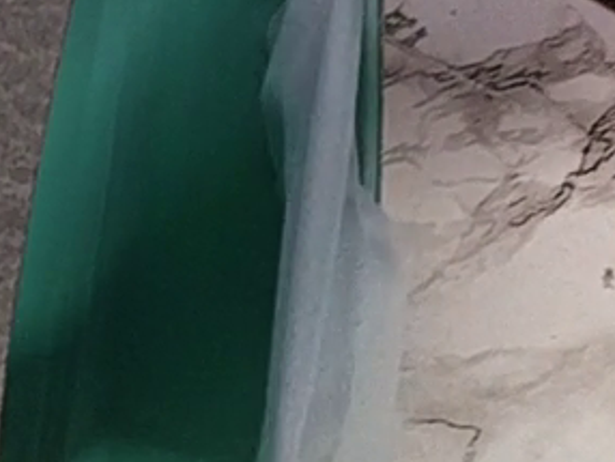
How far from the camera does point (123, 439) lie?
0.152m

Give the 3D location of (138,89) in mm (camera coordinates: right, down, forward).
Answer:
(-41, -34, 171)

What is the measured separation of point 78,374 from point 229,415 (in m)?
0.034

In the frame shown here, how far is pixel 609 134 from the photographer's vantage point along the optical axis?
185 millimetres

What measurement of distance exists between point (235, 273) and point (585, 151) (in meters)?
0.097

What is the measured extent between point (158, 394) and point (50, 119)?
8.2 cm

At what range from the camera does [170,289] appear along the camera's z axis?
0.530ft

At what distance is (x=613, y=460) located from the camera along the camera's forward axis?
0.533ft

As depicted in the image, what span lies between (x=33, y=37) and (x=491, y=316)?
0.123 m

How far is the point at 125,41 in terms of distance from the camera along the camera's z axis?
0.170 meters

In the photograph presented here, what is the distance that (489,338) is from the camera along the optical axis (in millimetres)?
169

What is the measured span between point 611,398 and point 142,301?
0.115 meters

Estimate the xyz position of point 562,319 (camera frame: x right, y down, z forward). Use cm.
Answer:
(6.2, 2.2, 17.1)

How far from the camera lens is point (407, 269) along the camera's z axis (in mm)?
172

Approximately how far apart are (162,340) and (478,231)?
0.080 meters

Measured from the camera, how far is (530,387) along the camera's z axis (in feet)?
0.545

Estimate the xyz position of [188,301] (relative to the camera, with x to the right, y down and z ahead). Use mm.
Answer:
(-27, 16, 161)

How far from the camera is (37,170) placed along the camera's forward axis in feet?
0.289

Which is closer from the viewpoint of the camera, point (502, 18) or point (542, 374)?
point (542, 374)
